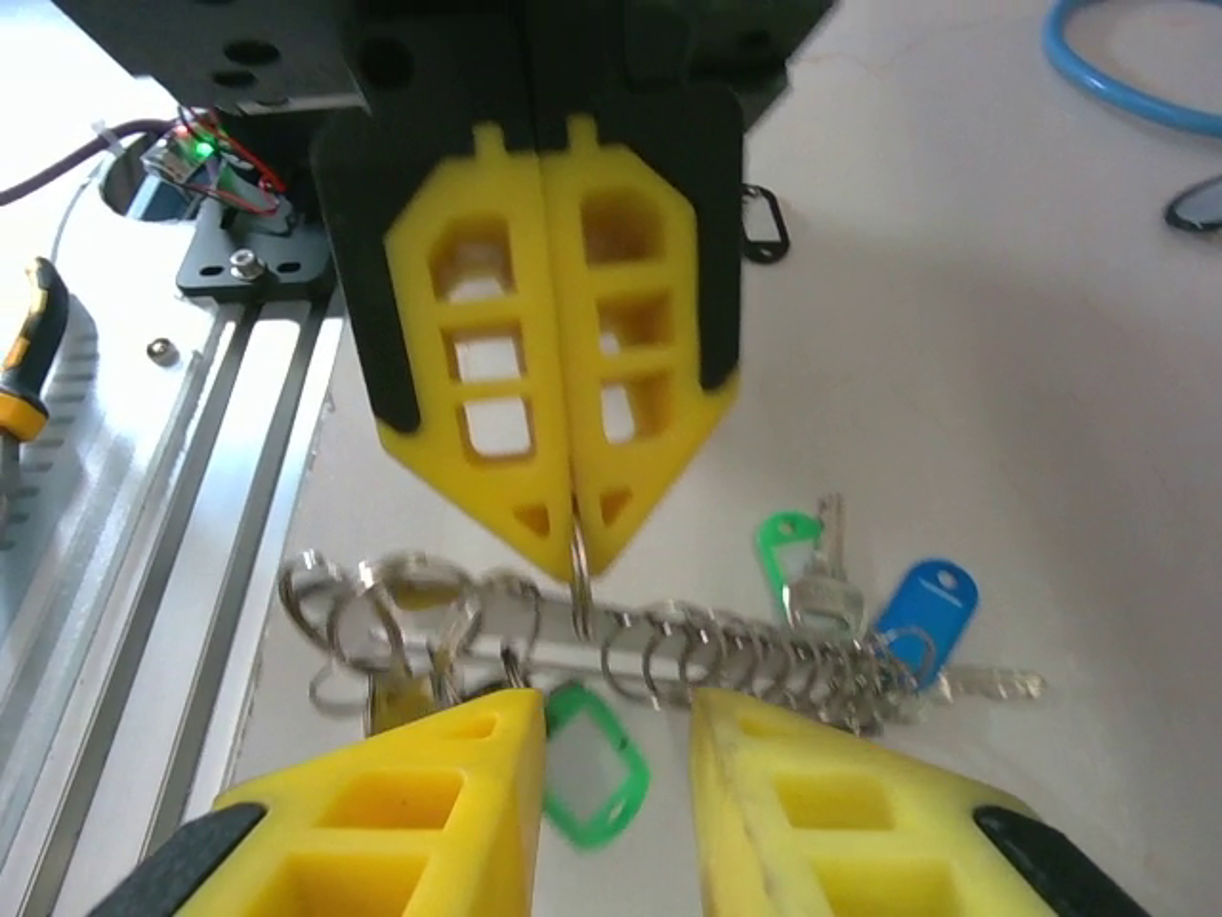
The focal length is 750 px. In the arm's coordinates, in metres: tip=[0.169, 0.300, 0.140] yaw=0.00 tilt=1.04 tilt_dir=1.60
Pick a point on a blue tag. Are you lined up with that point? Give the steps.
Blue tag: at (927, 616)
Where the gripper would land if lowered straight down: (636, 840)
Offset right in the picture ≈ 0.086 m
Offset up in the picture ≈ 0.059 m
Picture right, in the arm's axes = (cos(yaw), sin(yaw)) = (cos(0.00), sin(0.00)) = (1.000, 0.000)
Picture up, in the arm's axes = (-sin(yaw), cos(yaw)) = (0.000, 1.000)
Move = offset right × picture right + offset up × picture up = 0.086 × (1.000, 0.000) + 0.059 × (0.000, 1.000) = (0.086, 0.059) m
Target = tip + move = (0.169, 0.300) + (0.086, 0.059) = (0.255, 0.359) m
Distance to move = √(0.086² + 0.059²) = 0.104 m
Lined up (within 0.02 m)? 0.104 ≥ 0.02, so no
